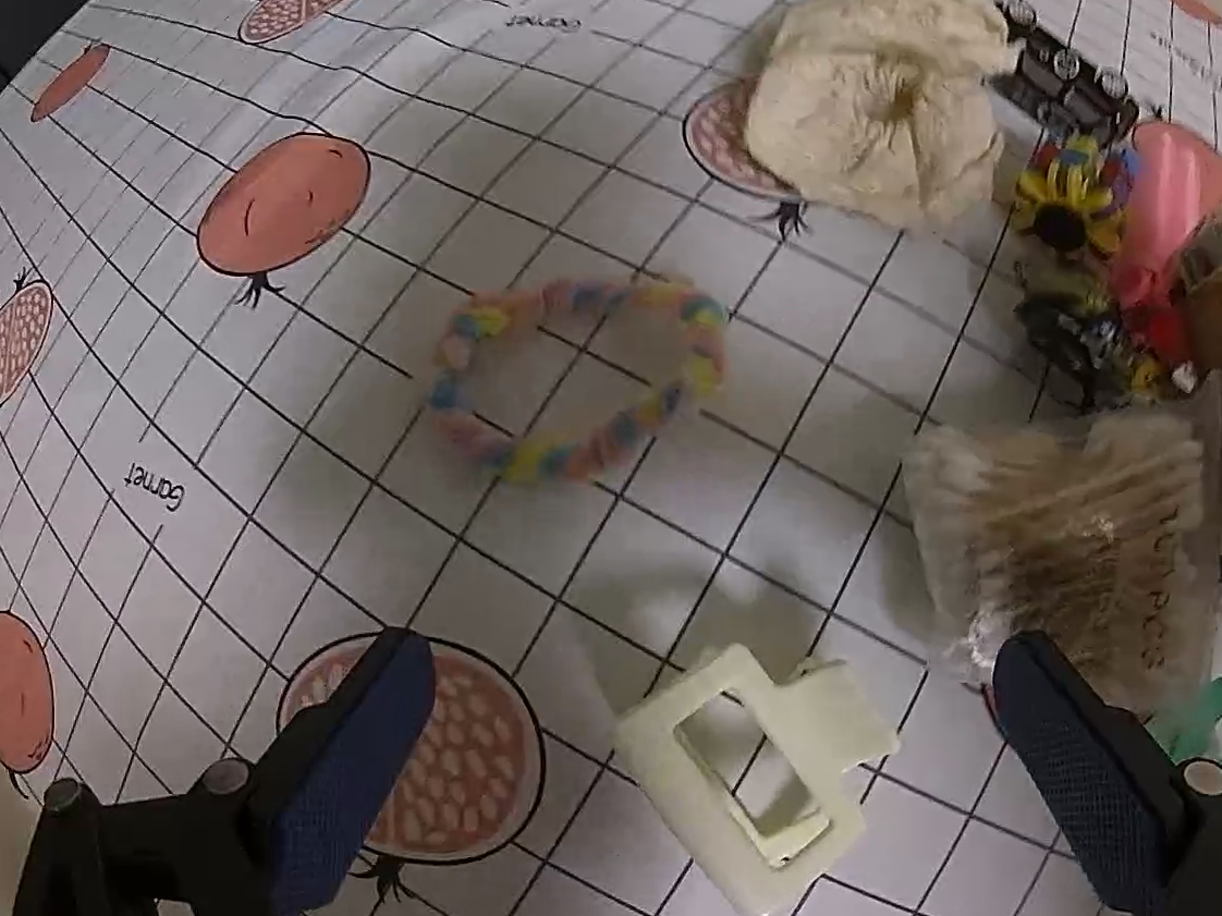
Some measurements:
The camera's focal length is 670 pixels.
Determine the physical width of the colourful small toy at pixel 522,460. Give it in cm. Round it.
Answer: 7 cm
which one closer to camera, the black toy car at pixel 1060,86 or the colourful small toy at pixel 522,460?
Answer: the colourful small toy
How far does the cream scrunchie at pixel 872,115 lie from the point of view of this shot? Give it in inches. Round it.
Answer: 7 in
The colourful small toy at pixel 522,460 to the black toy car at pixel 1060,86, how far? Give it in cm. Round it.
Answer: 22 cm
